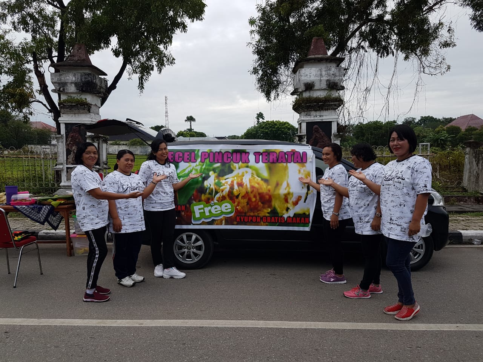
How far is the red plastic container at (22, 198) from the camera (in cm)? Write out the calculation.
Opposite edges: (10, 202), (35, 201)
Actual size ~ 39.3 cm
Apparent size = sqrt((35 - 10)**2 + (202 - 201)**2) = 25 px
Focal length ~ 350 px
Depth = focal length * actual size / apparent size = 350 * 39.3 / 25 = 550.2 cm
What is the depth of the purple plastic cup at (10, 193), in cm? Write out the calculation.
Opposite edges: (10, 185), (10, 204)
Actual size ~ 29.0 cm
Apparent size = 204 - 185 = 19 px
Depth = focal length * actual size / apparent size = 350 * 29.0 / 19 = 534.2 cm
